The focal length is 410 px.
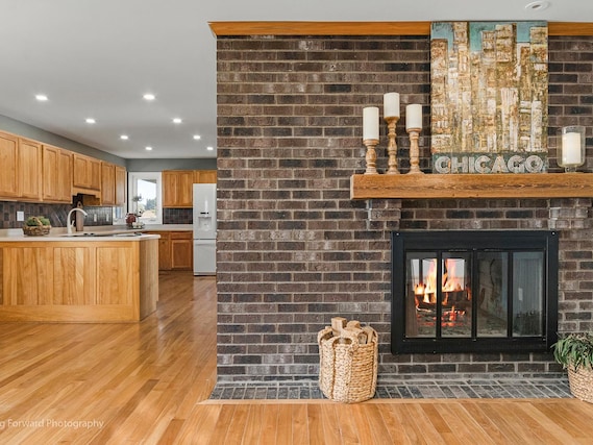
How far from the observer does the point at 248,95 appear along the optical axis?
104 inches

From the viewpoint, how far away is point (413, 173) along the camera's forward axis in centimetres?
247

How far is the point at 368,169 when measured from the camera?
98.4 inches

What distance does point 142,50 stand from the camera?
10.1 ft

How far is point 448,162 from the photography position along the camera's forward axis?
258cm

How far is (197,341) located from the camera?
3528 millimetres

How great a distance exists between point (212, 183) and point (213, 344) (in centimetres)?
458

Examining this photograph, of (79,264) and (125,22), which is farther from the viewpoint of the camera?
(79,264)

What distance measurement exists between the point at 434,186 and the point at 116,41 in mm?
2432

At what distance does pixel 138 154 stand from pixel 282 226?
20.3 ft

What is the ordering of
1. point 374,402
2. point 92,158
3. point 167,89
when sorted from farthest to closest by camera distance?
point 92,158
point 167,89
point 374,402

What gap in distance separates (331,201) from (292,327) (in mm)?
859

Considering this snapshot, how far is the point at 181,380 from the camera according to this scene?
2671 mm

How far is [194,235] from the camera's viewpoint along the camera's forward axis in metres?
7.48

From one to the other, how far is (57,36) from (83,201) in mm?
4337

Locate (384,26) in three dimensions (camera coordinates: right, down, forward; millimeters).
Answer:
(557, -1245, 2571)

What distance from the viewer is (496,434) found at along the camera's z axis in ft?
6.53

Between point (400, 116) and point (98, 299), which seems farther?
point (98, 299)

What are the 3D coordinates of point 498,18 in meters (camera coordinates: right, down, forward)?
(1.27, -1.28, 2.53)

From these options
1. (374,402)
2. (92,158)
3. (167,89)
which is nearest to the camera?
(374,402)

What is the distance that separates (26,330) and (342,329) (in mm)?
3226

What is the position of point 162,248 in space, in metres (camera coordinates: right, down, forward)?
(-2.66, 0.52, 8.05)

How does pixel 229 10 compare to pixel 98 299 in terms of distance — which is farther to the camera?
pixel 98 299
